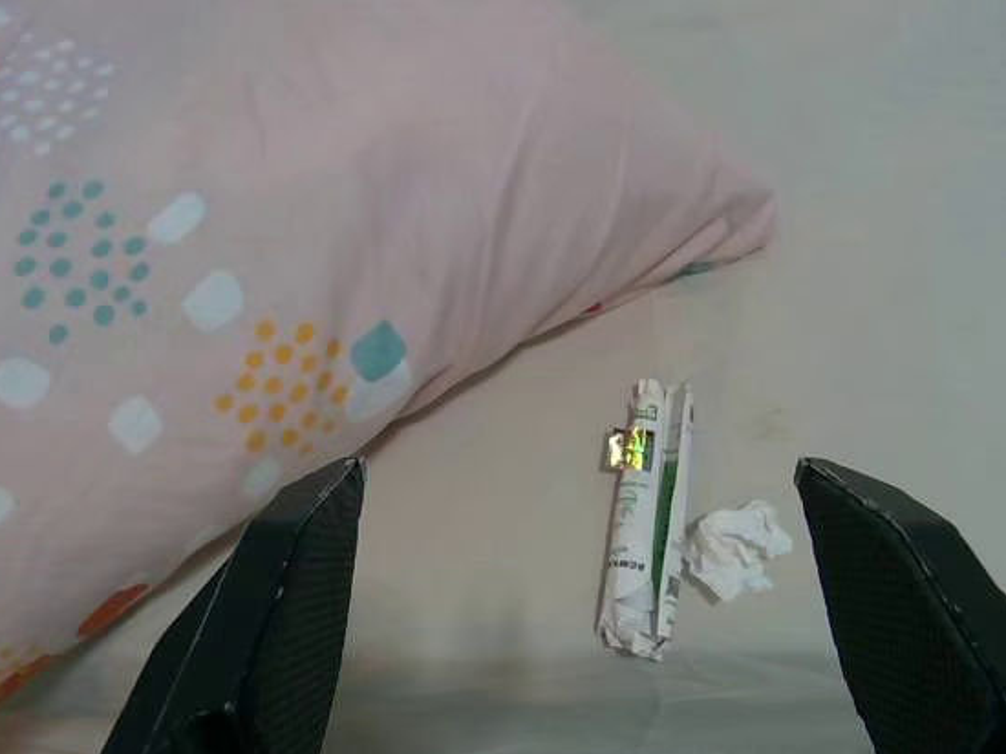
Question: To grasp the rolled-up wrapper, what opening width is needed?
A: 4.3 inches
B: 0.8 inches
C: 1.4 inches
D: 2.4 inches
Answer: C: 1.4 inches

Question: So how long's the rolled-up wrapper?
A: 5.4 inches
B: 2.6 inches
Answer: A: 5.4 inches

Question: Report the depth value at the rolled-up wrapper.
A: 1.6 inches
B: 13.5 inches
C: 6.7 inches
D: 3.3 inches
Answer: B: 13.5 inches

